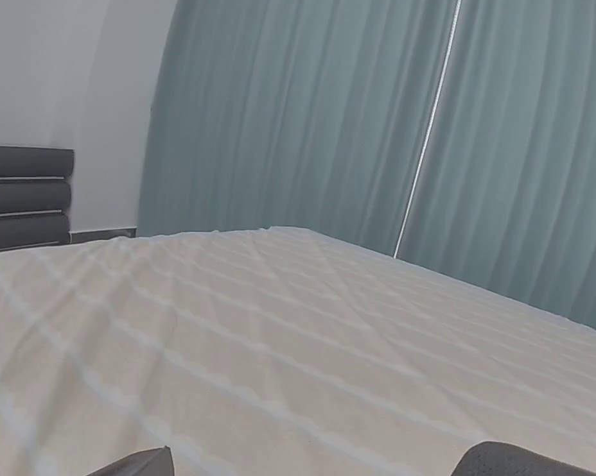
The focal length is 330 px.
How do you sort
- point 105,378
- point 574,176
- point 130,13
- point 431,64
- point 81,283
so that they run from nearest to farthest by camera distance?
point 105,378, point 81,283, point 574,176, point 431,64, point 130,13

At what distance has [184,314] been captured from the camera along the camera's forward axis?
37.7cm

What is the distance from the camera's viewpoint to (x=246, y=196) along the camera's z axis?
1.728 m

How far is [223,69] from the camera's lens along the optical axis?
1733mm

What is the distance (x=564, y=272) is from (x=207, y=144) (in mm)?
1825

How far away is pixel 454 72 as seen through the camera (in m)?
1.229

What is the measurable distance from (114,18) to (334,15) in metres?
1.169

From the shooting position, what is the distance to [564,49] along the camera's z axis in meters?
1.013

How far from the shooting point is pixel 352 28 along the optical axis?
4.616ft

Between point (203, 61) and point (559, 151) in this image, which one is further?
point (203, 61)

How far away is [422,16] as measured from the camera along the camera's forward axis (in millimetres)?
1261

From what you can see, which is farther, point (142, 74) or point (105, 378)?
point (142, 74)

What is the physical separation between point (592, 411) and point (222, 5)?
224.4 cm

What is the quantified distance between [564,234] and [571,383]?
96.6 cm

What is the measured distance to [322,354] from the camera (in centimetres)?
35.0

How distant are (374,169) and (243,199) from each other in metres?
0.696

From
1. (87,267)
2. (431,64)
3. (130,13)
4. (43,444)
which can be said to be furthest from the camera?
(130,13)

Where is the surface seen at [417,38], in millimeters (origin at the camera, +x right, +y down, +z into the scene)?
(488, -863, 1281)

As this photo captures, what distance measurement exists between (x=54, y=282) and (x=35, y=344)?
150mm

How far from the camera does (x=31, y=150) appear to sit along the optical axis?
1.436 metres

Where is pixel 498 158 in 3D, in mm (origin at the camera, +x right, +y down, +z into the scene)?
(775, -334, 1180)

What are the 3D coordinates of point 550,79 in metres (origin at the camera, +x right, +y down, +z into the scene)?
(0.963, -0.664, 1.056)

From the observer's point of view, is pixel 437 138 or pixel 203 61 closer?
pixel 437 138
